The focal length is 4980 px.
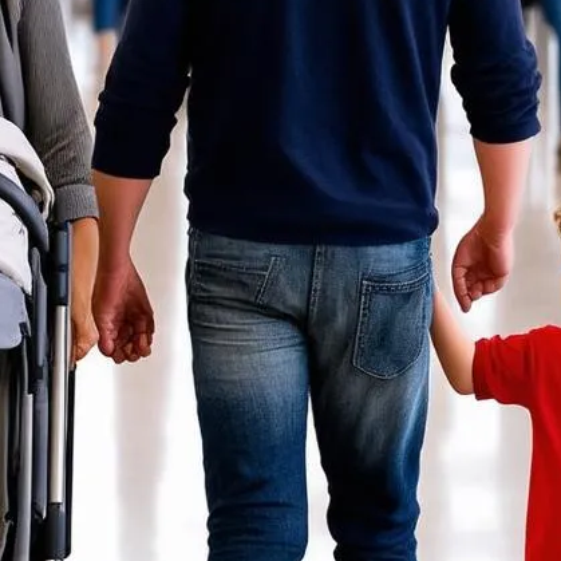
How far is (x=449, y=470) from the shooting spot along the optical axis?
12515 mm

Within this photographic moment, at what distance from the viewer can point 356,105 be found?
22.0ft

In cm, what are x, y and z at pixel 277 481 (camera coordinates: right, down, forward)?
(0, 28, 685)

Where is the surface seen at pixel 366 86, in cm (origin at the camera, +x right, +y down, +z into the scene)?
(11, -26, 669)

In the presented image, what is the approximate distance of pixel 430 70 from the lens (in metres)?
6.83

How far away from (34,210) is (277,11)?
533 mm

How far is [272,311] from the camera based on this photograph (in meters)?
6.76

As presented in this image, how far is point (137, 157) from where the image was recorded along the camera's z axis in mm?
6821

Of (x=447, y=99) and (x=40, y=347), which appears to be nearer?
(x=40, y=347)

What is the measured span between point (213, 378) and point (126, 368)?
8.34 m

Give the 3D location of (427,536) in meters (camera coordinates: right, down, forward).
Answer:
(0.33, 0.58, 11.24)

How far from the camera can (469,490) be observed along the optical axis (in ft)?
39.6

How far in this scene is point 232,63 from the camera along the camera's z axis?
6.71 meters

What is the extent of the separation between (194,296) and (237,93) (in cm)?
31

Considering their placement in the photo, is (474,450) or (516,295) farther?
(516,295)

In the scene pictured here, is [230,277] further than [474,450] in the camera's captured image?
No

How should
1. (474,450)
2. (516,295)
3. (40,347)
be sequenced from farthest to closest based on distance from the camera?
(516,295) > (474,450) > (40,347)

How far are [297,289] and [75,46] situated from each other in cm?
2792

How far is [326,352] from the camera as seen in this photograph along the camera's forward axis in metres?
6.82

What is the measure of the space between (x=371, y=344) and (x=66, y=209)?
502mm

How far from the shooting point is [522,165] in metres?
6.96

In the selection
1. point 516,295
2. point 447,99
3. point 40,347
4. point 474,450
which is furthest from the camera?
point 447,99

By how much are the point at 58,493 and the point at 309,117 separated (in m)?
0.66
